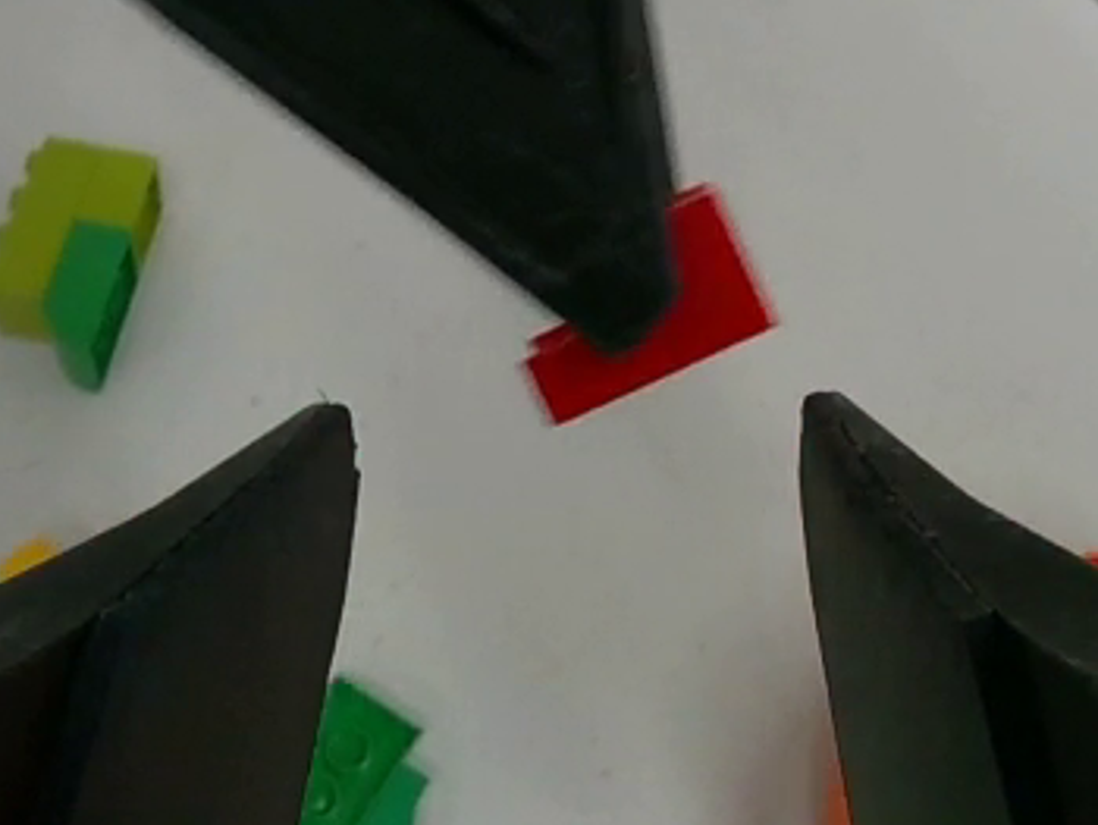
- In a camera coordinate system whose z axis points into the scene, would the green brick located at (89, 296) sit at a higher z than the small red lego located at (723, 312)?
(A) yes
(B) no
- A
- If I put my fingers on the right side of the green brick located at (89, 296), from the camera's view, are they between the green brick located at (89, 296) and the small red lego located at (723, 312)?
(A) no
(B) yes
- B
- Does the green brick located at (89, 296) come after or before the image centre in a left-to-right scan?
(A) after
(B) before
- B
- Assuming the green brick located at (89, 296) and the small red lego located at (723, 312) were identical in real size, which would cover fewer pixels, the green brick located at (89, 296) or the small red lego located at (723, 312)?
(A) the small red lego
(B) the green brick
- B
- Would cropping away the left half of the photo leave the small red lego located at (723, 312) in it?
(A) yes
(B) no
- A
